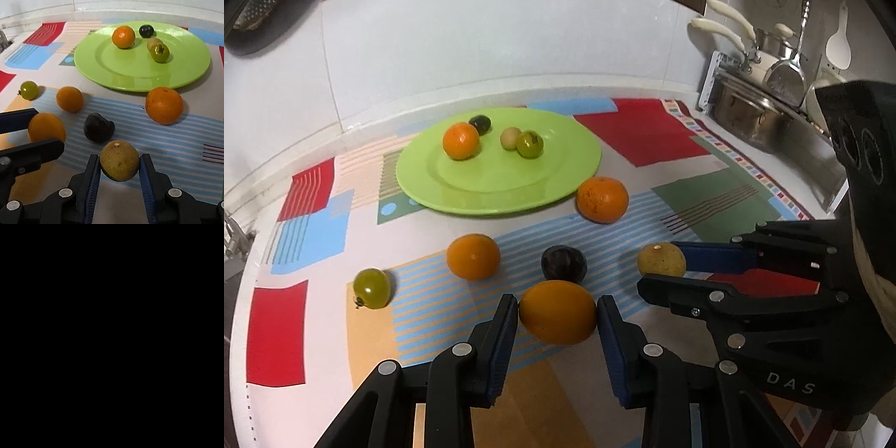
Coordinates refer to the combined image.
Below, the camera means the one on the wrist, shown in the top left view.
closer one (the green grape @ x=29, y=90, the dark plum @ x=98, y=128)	The dark plum.
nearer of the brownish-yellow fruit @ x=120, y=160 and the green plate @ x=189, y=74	The brownish-yellow fruit.
